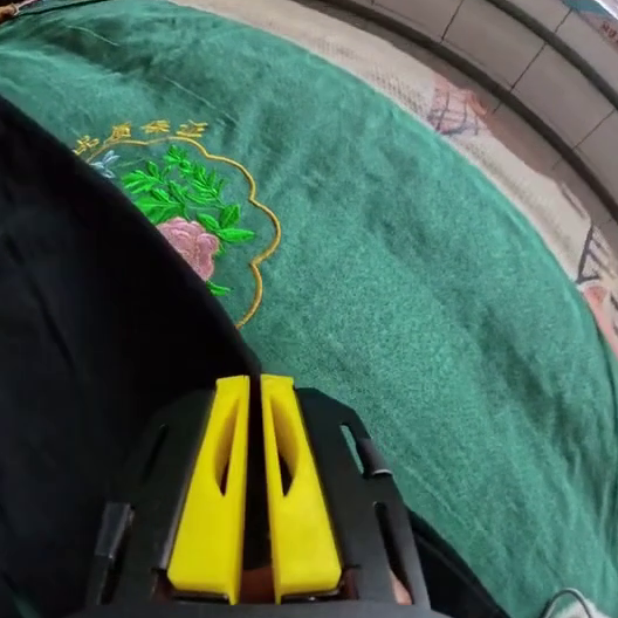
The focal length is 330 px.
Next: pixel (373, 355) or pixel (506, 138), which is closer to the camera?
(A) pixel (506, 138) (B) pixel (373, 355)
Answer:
(B) pixel (373, 355)
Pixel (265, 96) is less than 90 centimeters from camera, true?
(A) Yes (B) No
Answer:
(A) Yes
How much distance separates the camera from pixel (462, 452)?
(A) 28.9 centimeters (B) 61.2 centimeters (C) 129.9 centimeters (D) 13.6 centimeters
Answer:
(A) 28.9 centimeters
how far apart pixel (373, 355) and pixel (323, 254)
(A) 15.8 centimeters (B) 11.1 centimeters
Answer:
(B) 11.1 centimeters
